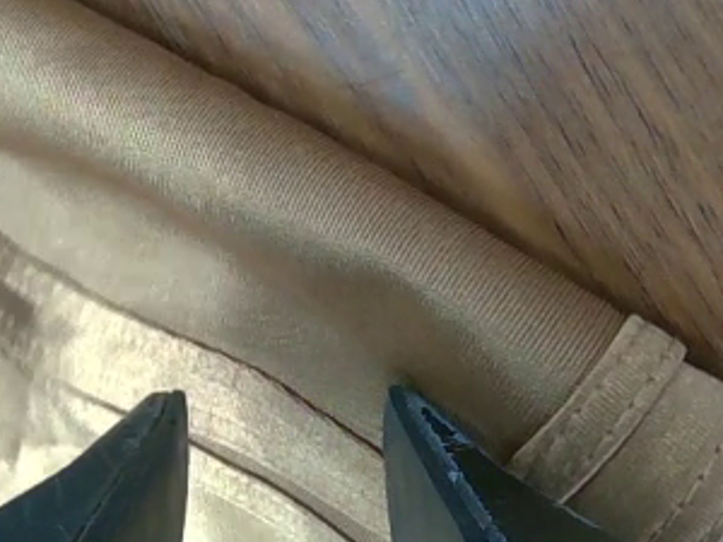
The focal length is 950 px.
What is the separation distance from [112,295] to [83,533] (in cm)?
8.8

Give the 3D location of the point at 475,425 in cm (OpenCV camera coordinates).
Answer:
(1.6, 2.2, 13.6)

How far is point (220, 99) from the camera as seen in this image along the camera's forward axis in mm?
138

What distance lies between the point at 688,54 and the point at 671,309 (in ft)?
0.11

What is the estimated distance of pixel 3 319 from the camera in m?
0.19

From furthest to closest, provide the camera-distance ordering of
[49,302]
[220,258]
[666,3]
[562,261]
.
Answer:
[49,302], [220,258], [562,261], [666,3]

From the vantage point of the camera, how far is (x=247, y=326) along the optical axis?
157 millimetres

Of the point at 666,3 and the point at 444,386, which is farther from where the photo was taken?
the point at 444,386

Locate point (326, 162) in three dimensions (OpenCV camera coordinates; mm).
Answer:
(-5, -15, 133)

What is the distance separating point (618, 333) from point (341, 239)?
0.129 feet

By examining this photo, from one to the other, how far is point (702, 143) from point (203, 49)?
0.232 feet

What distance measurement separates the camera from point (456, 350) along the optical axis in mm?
133

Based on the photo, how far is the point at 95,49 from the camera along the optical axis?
5.67 inches

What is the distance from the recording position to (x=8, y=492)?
8.27 inches

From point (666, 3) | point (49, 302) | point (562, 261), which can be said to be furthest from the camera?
point (49, 302)

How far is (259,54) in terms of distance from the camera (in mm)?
135

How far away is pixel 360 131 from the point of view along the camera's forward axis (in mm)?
133

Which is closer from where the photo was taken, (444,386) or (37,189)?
(444,386)

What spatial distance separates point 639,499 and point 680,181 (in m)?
0.04

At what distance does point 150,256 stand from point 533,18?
0.08 meters

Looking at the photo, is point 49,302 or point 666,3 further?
point 49,302

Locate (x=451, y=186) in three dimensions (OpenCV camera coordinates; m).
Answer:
(0.012, -0.011, 0.129)

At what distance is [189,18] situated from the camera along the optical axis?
0.14 meters
